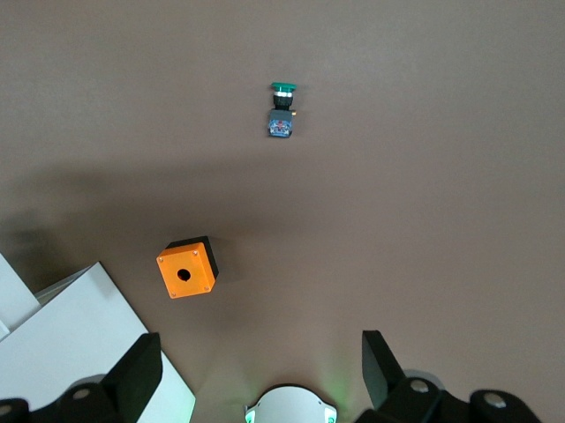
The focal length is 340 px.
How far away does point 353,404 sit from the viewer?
70.8cm

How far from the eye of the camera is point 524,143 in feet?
1.743

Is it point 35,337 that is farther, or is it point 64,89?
point 64,89

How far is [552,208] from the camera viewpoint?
56.1cm

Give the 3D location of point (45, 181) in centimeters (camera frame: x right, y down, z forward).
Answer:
(-41.0, -5.5, 58.1)

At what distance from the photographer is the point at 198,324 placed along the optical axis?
661mm

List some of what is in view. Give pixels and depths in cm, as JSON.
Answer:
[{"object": "orange box", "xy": [184, 268], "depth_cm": 55.2}, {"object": "green button", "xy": [283, 110], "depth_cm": 51.7}]

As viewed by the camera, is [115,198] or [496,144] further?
[115,198]

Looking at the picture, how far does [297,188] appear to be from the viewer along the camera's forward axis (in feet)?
1.866

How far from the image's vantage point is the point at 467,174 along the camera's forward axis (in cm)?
55.0

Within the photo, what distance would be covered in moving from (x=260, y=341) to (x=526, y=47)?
657 millimetres

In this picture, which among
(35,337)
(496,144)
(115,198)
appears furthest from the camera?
(115,198)

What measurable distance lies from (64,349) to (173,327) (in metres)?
0.216

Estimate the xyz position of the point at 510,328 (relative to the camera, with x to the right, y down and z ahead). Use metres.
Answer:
(0.425, 0.217, 0.636)

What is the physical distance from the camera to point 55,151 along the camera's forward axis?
56.5 cm

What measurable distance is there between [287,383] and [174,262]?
35.9cm

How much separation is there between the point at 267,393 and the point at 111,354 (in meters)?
0.318

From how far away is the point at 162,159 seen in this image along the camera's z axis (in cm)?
56.4
